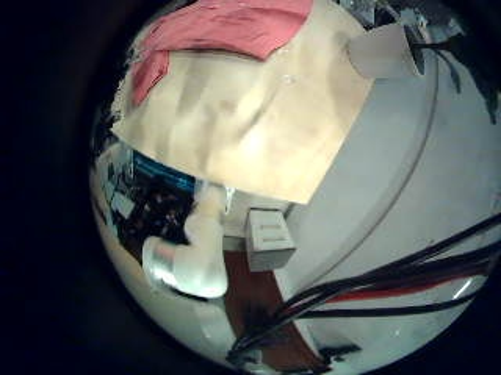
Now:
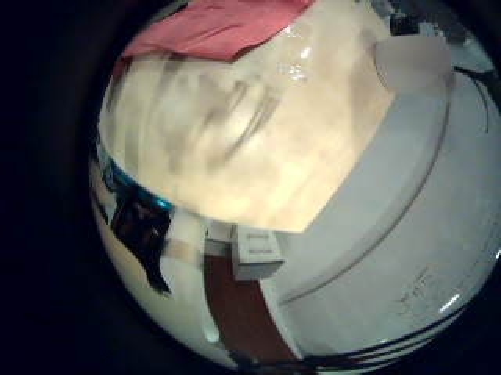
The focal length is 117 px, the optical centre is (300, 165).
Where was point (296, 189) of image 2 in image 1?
[297, 162]
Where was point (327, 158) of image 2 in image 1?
[318, 136]
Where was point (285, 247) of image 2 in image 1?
[296, 234]
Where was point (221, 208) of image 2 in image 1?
[240, 180]
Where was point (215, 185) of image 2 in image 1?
[236, 160]
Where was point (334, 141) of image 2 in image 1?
[321, 123]
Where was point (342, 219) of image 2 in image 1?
[346, 201]
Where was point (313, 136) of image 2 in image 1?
[305, 120]
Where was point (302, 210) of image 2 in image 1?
[304, 181]
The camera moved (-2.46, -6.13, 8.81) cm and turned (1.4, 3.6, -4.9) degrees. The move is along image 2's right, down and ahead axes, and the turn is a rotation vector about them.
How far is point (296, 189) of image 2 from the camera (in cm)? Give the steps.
In image 1: (297, 162)
Lens distortion: small
Without the rotation = (297, 162) rotated by (-1.4, -3.6, 4.9) degrees = (290, 164)
Parallax in y = 164 - 189 = -25 px
Pixels from centre = 164 - 165 = -1 px
Depth = (focal length × move down - pixels from centre × move ahead) / parallax = (117 × (-6.13) - (-1) × 8.81) / (-25) = (-717.21 - (-8.81)) / (-25) = -708.4 / (-25) = 28.3 cm
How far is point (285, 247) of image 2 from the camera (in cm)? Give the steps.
In image 1: (296, 234)
Lens distortion: too large to triangulate
Depth ≈ 98.4 cm
